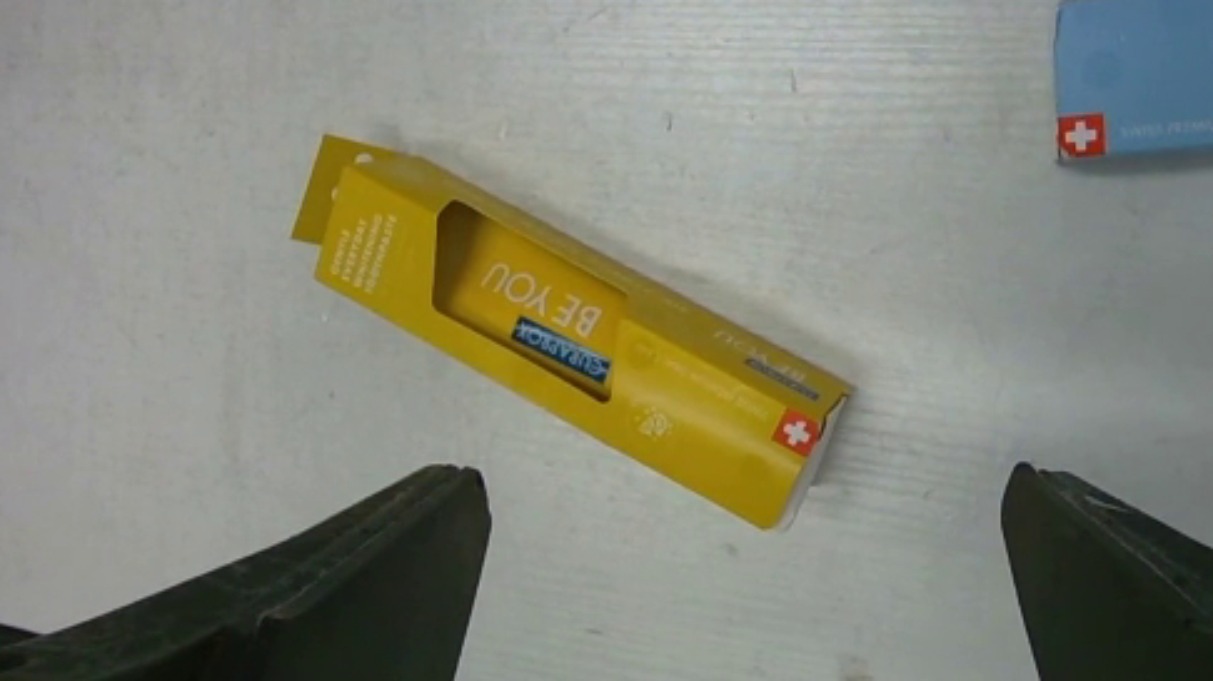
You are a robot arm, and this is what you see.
The distance between the lens and the yellow carton at 720,410 is 26.2 centimeters.
A gripper closing on the yellow carton at 720,410 needs an opening of about 4.8 centimeters.
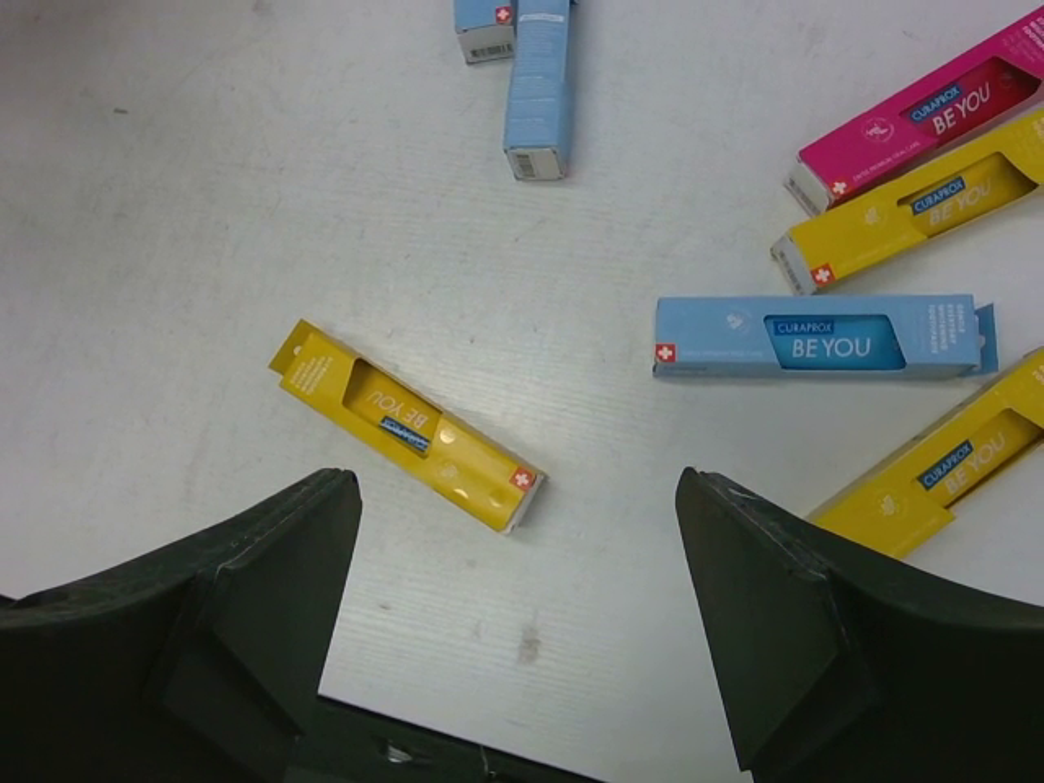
The distance between the lens and the yellow toothpaste at 901,504 is 30.3 centimeters.
A gripper closing on the light blue carton at 933,338 needs an opening of about 4.1 centimeters.
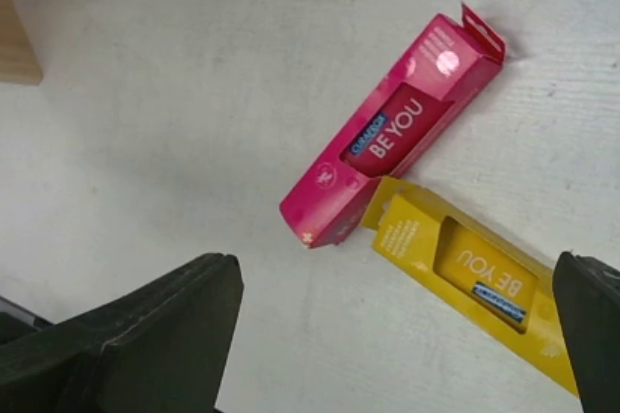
The distance between the lens and the pink carton at 453,61 is 32.4 centimeters.
A gripper closing on the pink carton at 453,61 needs an opening of about 4.7 centimeters.
